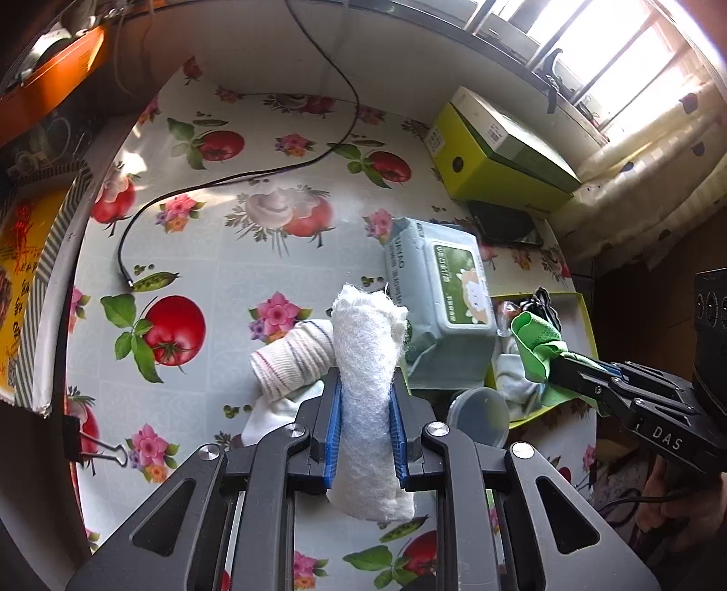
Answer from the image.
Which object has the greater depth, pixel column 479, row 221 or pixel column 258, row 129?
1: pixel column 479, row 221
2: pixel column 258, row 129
1
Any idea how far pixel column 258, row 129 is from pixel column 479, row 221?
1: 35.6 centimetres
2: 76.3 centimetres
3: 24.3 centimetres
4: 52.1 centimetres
1
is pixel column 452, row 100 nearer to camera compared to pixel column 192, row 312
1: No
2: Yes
1
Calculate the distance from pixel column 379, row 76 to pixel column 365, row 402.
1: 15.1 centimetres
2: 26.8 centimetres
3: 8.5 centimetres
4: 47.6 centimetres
4
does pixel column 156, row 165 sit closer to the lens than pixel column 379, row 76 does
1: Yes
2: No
1
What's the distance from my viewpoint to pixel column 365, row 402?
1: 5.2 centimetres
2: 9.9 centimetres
2
